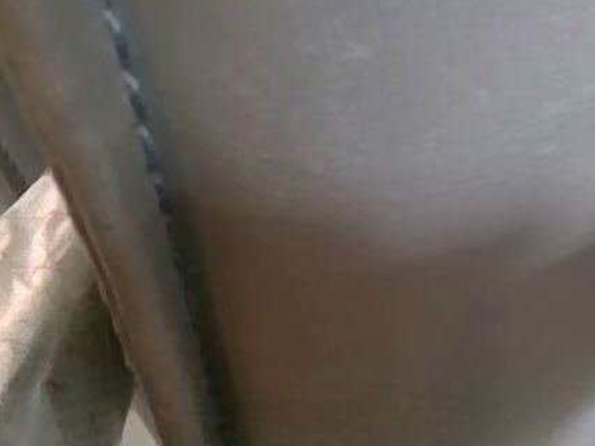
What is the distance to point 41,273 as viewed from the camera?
0.100 m

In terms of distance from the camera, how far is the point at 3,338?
9.4 cm

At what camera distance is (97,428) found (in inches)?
4.08

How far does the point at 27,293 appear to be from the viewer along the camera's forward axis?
98mm

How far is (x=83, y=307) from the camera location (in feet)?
0.328

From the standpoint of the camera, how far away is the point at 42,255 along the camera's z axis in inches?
4.04

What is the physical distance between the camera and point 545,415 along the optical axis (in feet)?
0.480
